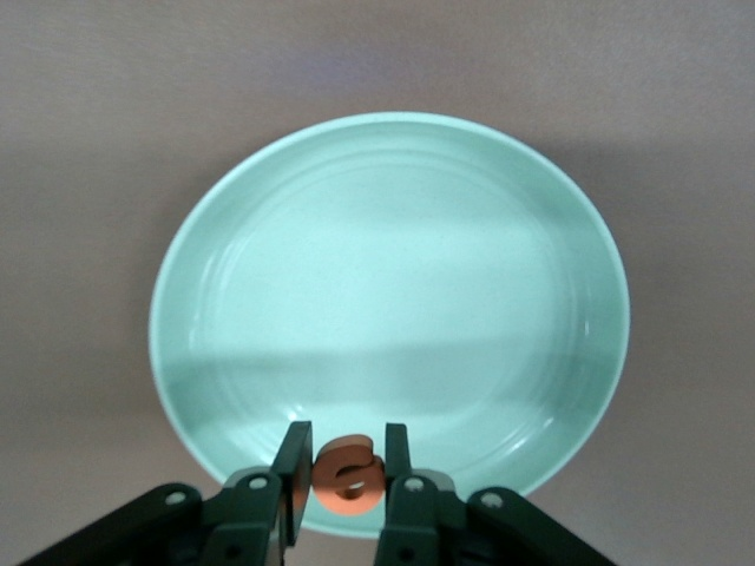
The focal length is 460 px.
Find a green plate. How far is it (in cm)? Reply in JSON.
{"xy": [389, 320], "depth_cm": 20.7}
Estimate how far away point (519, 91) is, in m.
0.180
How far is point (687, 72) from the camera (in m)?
0.181
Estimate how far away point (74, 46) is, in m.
0.166
